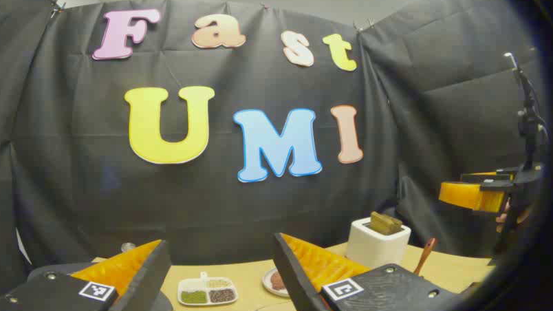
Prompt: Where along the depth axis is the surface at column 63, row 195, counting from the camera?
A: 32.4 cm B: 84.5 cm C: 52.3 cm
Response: C

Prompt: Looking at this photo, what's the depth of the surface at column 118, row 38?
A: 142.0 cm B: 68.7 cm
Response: B

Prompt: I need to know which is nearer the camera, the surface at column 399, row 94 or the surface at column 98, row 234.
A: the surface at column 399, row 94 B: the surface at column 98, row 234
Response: B

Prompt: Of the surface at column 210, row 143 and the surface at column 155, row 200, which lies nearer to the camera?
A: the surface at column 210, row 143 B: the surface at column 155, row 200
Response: B

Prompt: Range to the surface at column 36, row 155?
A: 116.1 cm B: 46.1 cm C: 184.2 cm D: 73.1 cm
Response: B

